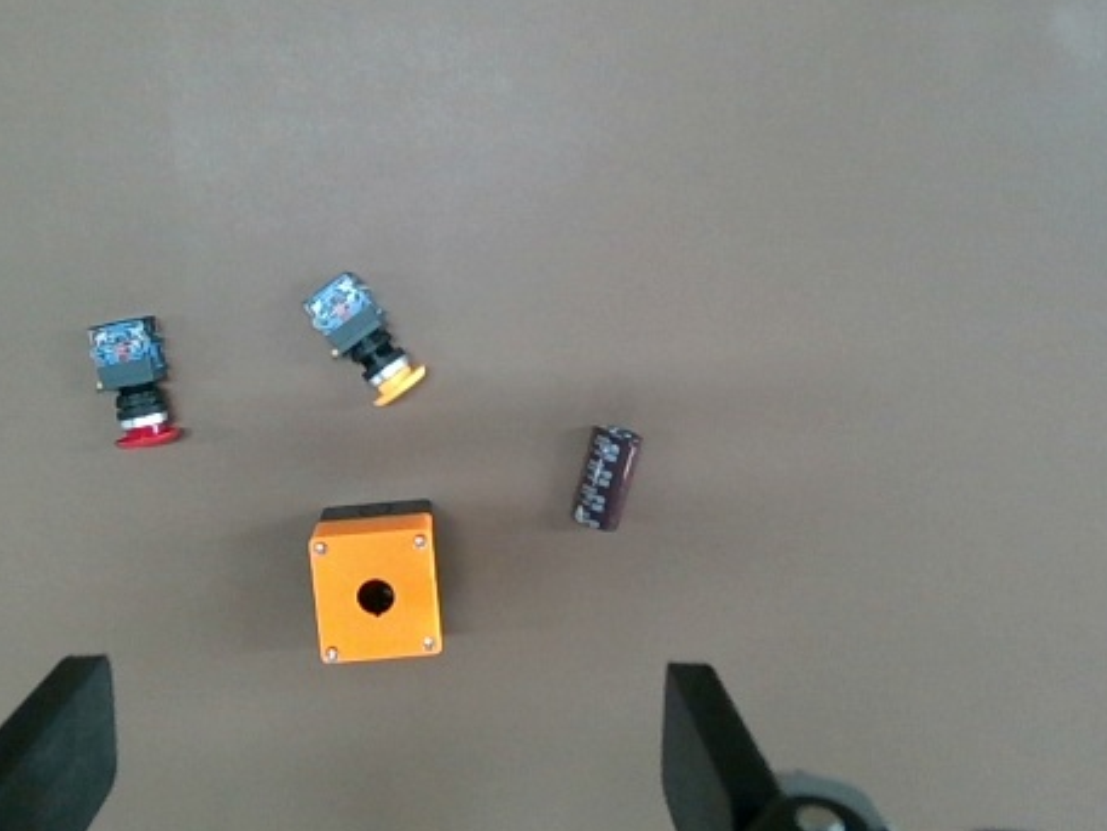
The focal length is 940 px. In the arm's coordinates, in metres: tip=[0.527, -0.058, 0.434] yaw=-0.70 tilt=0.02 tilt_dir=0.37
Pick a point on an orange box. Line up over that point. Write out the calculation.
Orange box: at (370, 552)
Spot straight below the gripper: (428, 373)
Offset right in the picture ≈ -0.035 m
Offset up in the picture ≈ -0.099 m
Picture right, in the arm's axes = (cos(yaw), sin(yaw)) = (cos(-0.70), sin(-0.70)) = (0.765, -0.644)
Picture up, in the arm's axes = (-sin(yaw), cos(yaw)) = (0.644, 0.765)
Move = offset right · picture right + offset up · picture up = -0.035 · (0.765, -0.644) + (-0.099) · (0.644, 0.765) = (-0.091, -0.053) m
Target = tip + move = (0.527, -0.058) + (-0.091, -0.053) = (0.436, -0.111) m
Length of the move = √((-0.091)² + (-0.053)²) = 0.105 m
Lined up before the move (within 0.02 m)? 0.105 ≥ 0.02, so no
